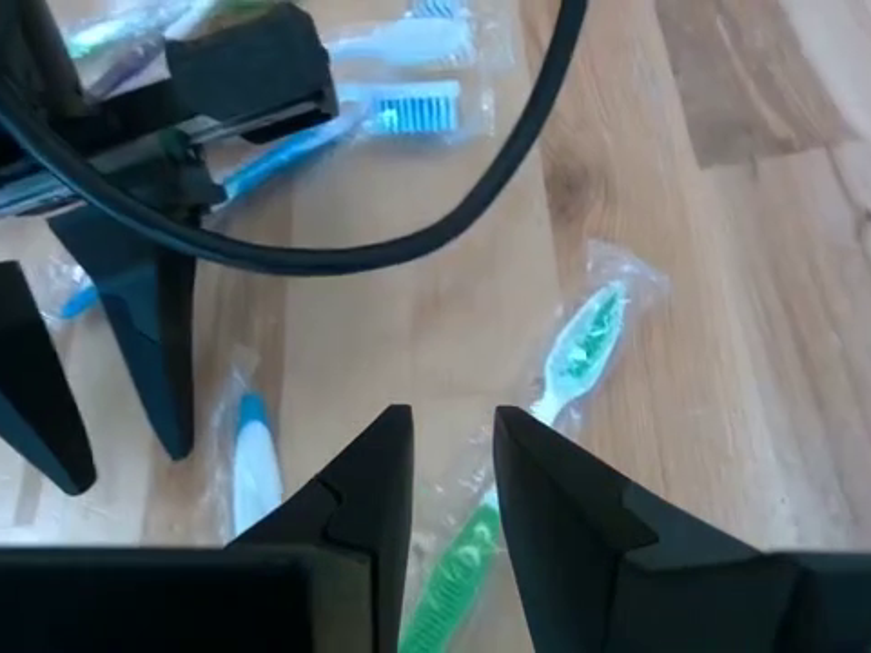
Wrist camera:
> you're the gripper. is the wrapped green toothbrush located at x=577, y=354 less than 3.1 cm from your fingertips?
Nope
